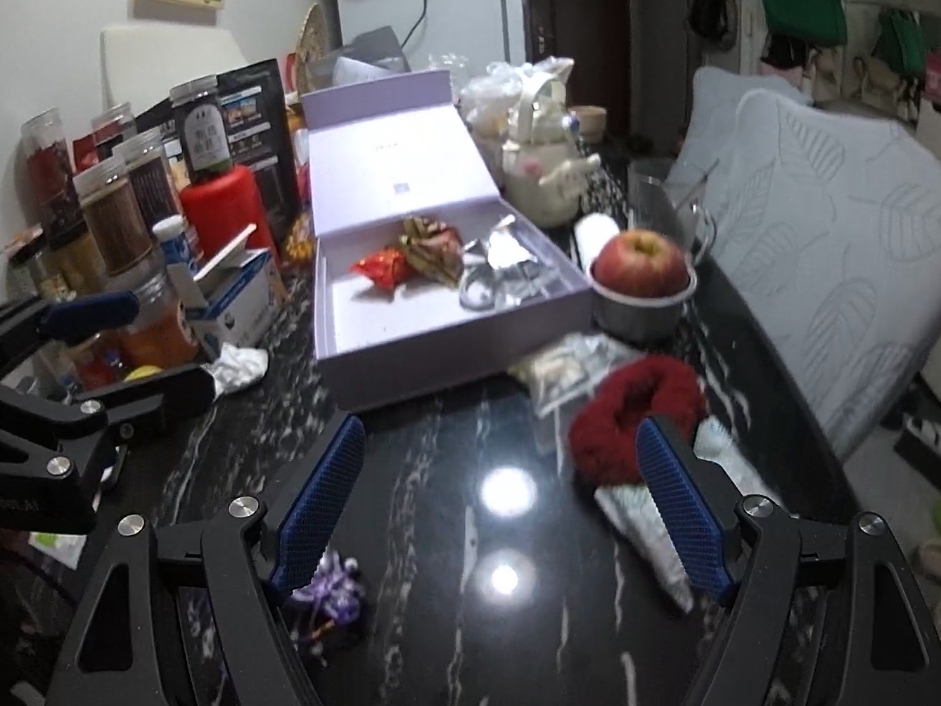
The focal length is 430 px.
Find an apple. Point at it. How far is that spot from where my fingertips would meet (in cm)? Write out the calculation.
Where the fingertips would meet: pixel (504, 417), depth ~ 12.9 cm
Apple: pixel (636, 264), depth ~ 32.4 cm
Ahead = object depth - fingertip depth = 32.4 - 12.9 = 19.5 cm
Right of the fingertips ~ 10.4 cm
Down from the fingertips ~ -6.3 cm
Total distance = sqrt(ahead**2 + right**2 + down**2) = sqrt(19.5**2 + 10.4**2 + (-6.3)**2) = 23.0 cm
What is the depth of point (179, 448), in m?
0.279
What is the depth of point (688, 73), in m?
2.627
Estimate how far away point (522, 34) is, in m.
1.016
